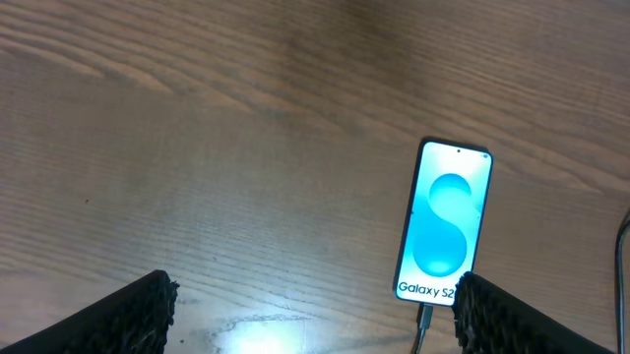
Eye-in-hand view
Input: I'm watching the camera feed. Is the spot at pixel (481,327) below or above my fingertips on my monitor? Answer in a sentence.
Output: In the picture, the spot at pixel (481,327) is below the fingertips.
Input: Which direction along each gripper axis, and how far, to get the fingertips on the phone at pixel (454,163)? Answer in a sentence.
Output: You'd move 0.133 metres right, 0.052 metres down and 0.213 metres forward.
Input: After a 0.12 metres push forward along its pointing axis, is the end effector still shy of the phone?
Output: Yes
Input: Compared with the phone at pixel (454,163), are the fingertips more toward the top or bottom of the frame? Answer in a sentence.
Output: The fingertips are nearer the bottom of the frame than the phone at pixel (454,163).
